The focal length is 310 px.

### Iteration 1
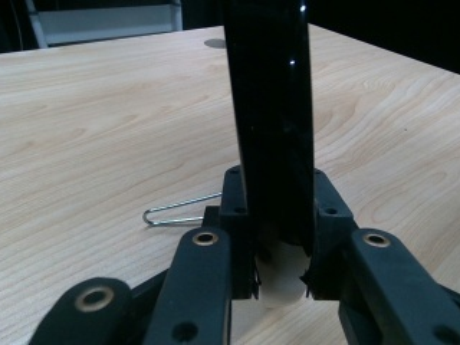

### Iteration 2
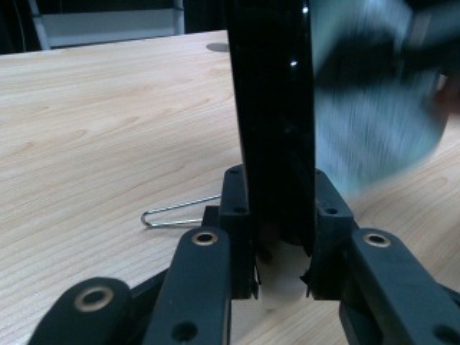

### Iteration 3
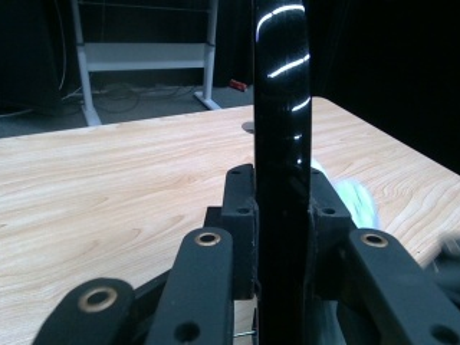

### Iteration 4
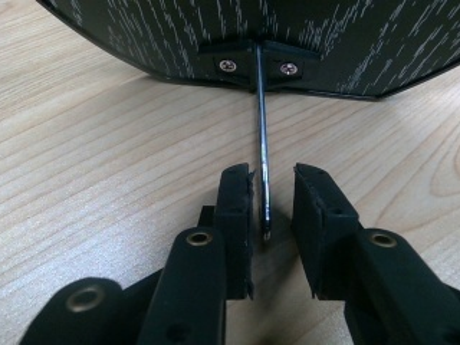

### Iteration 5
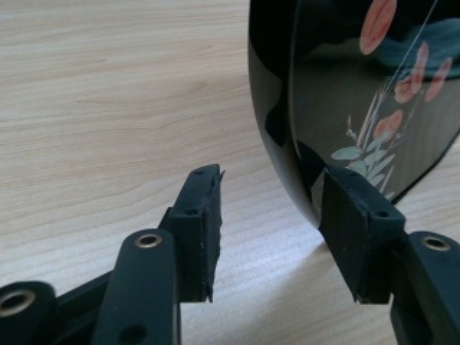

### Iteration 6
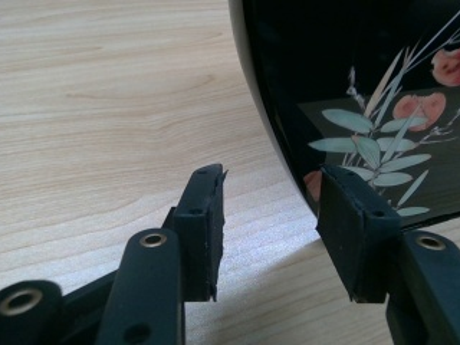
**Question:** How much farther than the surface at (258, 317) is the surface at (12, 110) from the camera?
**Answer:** Roughly 0.072m farther from the camera.

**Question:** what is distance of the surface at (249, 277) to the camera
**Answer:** It's roughly 0.134m from the lens.

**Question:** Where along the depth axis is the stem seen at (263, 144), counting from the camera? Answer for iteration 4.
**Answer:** It's 0.121m away.

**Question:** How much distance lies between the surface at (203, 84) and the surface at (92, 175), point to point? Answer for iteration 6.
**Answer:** Just about 0.100m.

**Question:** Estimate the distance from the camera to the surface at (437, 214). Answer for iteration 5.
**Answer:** Somewhere near 0.178m.

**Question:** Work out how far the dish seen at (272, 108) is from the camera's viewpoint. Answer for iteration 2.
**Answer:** Looks like 0.065m.

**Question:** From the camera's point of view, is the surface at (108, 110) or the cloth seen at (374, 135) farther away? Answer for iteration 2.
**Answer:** The surface at (108, 110), it's more distant.

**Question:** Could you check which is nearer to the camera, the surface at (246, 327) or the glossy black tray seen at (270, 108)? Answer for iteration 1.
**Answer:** Looks like the glossy black tray seen at (270, 108).

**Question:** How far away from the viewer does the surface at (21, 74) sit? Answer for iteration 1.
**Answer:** Roughly 0.373m from the viewpoint.

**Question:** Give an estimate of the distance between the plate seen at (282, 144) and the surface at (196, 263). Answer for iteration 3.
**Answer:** Approximately 0.037m.

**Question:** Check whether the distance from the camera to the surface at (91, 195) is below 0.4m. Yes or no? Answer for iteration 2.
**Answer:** Yes.

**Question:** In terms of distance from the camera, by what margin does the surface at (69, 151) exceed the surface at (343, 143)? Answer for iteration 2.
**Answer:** It's 0.124m farther away.

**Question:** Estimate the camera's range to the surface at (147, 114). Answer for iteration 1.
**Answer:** Approximately 0.315m.

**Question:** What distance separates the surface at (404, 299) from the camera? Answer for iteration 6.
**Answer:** Looks like 0.067m.

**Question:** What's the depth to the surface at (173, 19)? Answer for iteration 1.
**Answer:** The surface at (173, 19) sits about 1.843m away.

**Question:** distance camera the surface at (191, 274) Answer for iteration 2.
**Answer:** It's 0.062m away.

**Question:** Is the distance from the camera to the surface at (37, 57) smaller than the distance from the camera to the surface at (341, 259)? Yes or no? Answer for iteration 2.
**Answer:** No.

